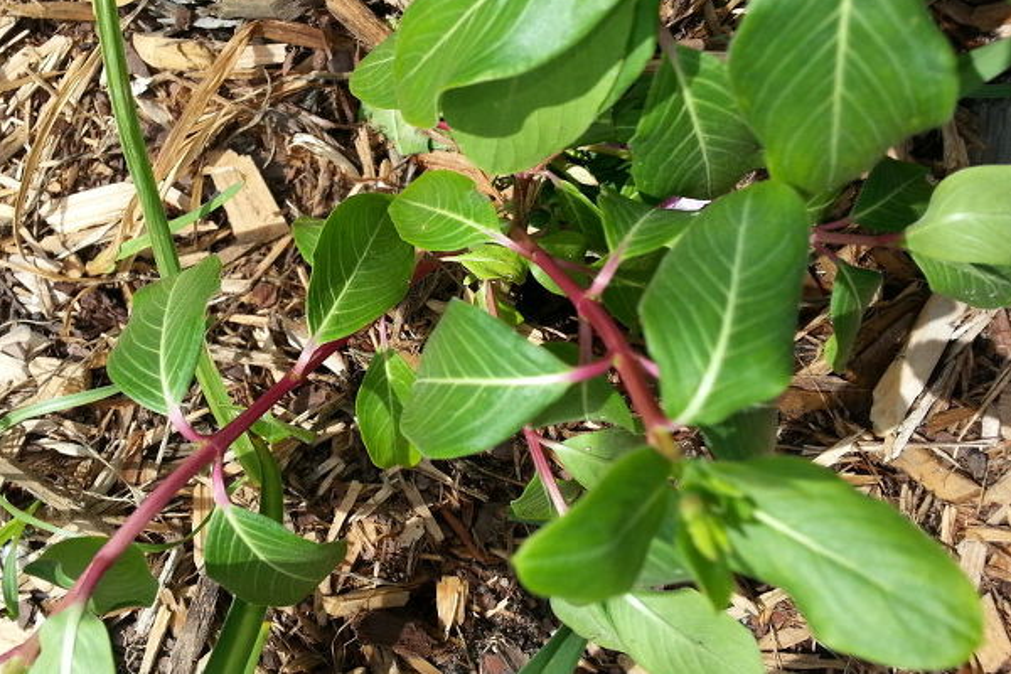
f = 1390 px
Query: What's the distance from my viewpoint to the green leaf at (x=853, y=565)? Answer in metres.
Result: Roughly 0.313 metres.
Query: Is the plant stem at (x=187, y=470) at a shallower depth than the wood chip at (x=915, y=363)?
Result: Yes.
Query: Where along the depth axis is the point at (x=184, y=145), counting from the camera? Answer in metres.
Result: Roughly 0.612 metres.
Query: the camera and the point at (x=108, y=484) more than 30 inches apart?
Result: No.
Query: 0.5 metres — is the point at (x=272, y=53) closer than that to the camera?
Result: No.
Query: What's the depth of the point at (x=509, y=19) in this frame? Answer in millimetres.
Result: Roughly 365 millimetres.
